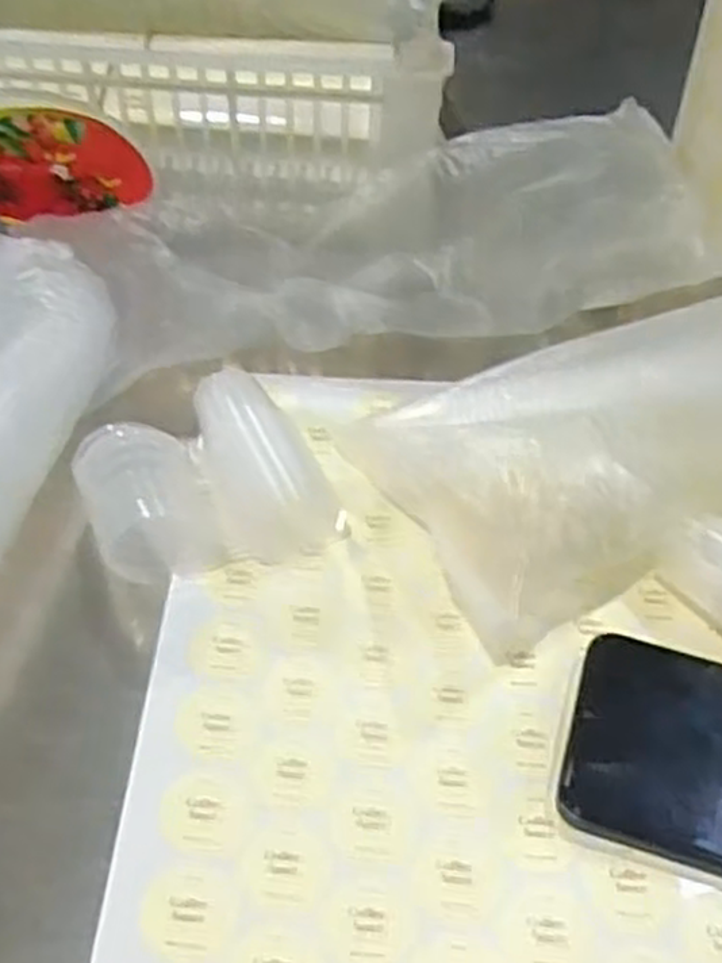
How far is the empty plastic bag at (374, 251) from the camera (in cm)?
46.8
